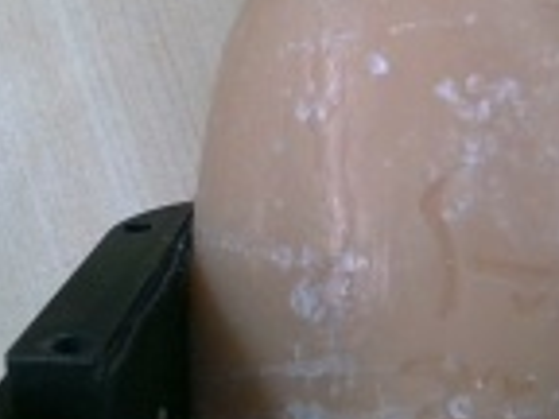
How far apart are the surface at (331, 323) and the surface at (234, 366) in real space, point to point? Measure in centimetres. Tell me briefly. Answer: That's roughly 1.2 centimeters.
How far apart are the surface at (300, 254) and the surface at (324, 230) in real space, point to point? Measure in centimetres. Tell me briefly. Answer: That's roughly 0.3 centimeters.
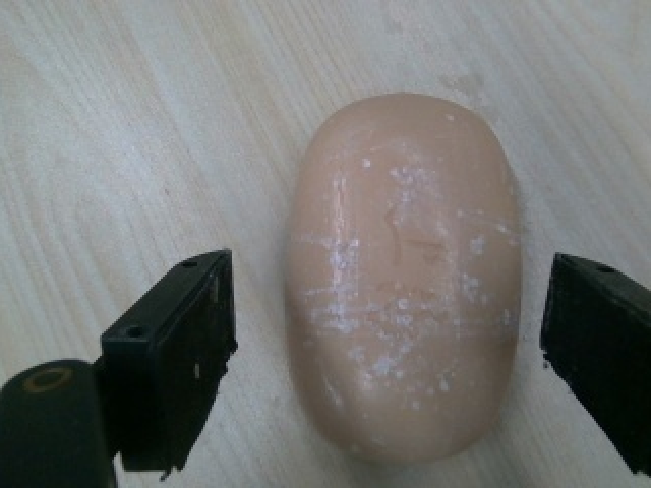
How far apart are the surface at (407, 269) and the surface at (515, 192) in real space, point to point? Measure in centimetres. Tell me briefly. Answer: That's roughly 4.8 centimeters.
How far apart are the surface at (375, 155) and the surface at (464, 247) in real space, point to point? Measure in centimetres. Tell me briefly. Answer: That's roughly 3.0 centimeters.
